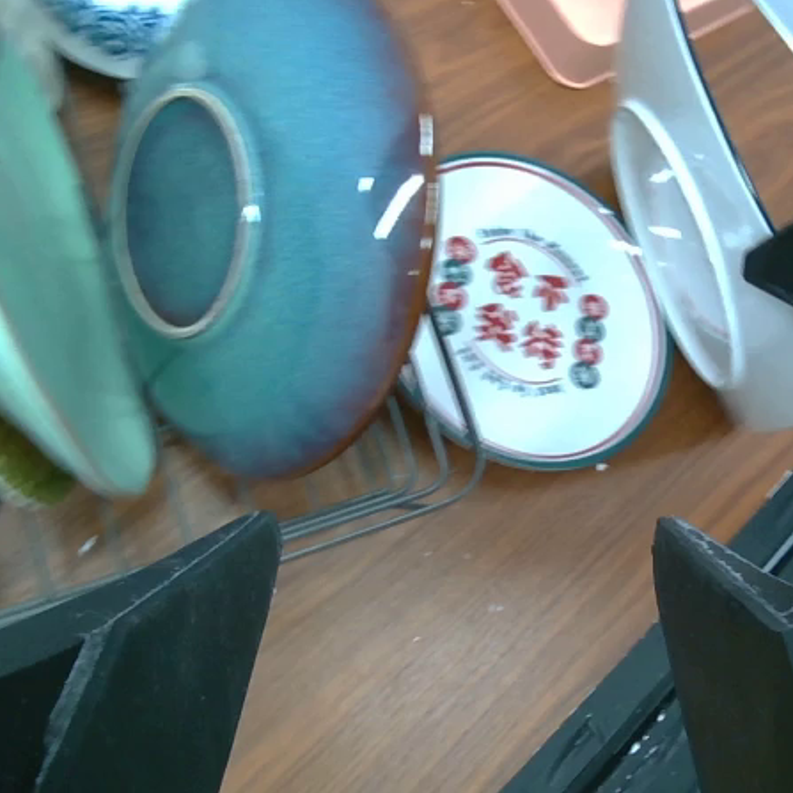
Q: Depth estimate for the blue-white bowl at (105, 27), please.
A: Somewhere near 34.4 centimeters.
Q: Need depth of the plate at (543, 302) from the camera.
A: 43.8 centimeters, roughly.
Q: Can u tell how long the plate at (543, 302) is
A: Best guess, 20.3 centimeters.
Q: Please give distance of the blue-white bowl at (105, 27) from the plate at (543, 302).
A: About 27.4 centimeters apart.
